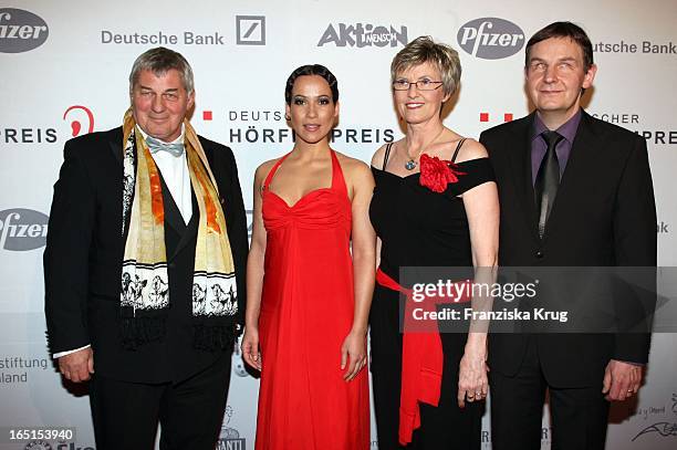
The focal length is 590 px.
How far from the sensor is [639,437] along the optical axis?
3.54 metres

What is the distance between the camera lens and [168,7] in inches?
125

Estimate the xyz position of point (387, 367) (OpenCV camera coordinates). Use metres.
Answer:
(0.20, 0.57, 2.37)

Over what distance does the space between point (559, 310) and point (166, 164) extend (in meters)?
1.66

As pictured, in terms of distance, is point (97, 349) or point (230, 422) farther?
point (230, 422)

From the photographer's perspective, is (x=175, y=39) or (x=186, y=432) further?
(x=175, y=39)

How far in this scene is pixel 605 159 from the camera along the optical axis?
2.19m

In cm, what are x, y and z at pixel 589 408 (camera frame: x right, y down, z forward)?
(97, 71, 227)

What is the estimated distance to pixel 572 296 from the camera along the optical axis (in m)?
2.24

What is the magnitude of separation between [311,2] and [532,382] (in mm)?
2254

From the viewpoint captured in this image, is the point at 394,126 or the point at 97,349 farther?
the point at 394,126

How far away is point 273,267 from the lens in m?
2.46

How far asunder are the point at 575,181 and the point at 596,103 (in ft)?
4.89

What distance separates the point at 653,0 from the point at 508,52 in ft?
2.96

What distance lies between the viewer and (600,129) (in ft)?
7.42

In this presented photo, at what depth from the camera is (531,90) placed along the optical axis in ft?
7.61

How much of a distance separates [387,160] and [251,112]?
1.10 m

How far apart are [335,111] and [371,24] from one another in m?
0.99

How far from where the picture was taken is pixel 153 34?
3188mm

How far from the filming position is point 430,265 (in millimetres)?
2236

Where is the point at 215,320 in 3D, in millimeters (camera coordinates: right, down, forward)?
(-493, 381, 2352)
